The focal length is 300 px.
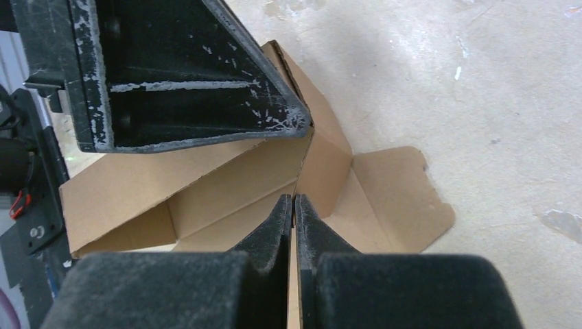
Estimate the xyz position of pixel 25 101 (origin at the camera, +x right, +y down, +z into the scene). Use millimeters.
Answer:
(-336, -85, 366)

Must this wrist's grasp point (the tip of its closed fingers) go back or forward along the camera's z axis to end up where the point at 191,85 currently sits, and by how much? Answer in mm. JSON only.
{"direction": "back", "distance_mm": 45}

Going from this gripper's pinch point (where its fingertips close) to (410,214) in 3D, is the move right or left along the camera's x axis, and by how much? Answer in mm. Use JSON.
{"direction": "right", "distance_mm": 81}

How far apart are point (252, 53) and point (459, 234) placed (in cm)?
17.5

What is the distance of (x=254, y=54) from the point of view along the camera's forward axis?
0.356ft

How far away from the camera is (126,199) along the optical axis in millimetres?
167

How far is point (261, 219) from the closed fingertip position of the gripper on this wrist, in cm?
9.8

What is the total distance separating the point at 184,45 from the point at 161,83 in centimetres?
1.5

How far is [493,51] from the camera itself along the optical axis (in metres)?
0.20

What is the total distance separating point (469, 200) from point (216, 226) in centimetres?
19.0

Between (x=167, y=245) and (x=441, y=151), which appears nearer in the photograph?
(x=441, y=151)

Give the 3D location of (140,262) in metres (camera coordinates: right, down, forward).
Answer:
(-0.018, 0.011, 0.033)

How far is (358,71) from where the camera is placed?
0.23 metres

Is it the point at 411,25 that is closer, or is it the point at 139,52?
the point at 139,52

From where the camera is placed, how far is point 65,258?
322 mm

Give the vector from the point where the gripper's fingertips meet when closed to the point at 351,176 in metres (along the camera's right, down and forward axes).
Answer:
(0.043, -0.010, 0.075)

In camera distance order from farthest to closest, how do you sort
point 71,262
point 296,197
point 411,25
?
1. point 71,262
2. point 411,25
3. point 296,197

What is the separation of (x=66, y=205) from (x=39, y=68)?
122 mm

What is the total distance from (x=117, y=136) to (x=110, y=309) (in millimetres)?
85

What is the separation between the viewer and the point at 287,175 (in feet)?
0.77

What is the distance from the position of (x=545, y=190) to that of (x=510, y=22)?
11.2 cm

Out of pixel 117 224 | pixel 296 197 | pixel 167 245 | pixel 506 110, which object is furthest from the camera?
pixel 167 245

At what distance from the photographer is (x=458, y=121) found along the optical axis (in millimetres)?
203

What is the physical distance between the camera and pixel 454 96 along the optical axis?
0.20 metres

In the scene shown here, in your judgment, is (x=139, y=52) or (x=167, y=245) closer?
(x=139, y=52)

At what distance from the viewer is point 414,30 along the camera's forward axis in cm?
21.8

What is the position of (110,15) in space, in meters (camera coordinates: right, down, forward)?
(-0.056, -0.047, 0.089)
